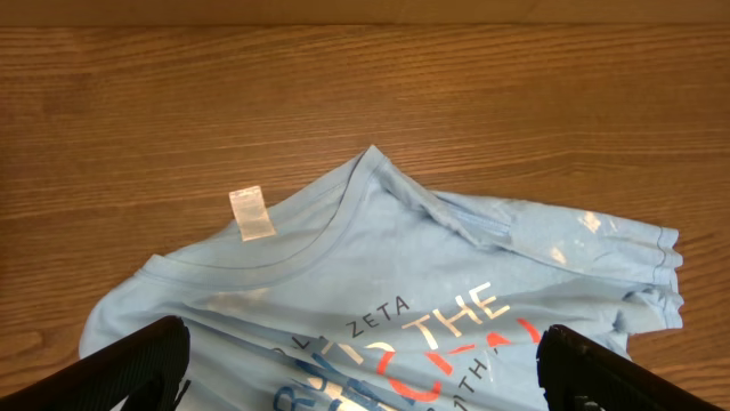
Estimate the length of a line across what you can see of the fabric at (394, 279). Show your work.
Actual size: about 51.1 cm
Edge pixels: (129, 279), (675, 279)
Size in pixels = 675 - 129 = 546 px
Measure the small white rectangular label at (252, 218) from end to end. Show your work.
Actual size: about 4.3 cm
Edge pixels: (243, 190), (259, 236)
Size in pixels = sqrt((259 - 243)^2 + (236 - 190)^2) = 49 px
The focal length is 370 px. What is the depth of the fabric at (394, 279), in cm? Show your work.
Depth = focal length * actual size / size in pixels = 370 * 51.1 / 546 = 34.6 cm
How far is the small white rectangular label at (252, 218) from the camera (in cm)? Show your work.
Depth = focal length * actual size / size in pixels = 370 * 4.3 / 49 = 32.5 cm
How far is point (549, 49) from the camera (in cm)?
40.9
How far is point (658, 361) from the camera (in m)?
0.357
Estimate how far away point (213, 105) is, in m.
0.332
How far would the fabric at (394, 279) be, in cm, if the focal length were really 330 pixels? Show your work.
Depth = focal length * actual size / size in pixels = 330 * 51.1 / 546 = 30.9 cm
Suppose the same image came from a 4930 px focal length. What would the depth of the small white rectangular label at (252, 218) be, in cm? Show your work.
Depth = focal length * actual size / size in pixels = 4930 * 4.3 / 49 = 432.6 cm
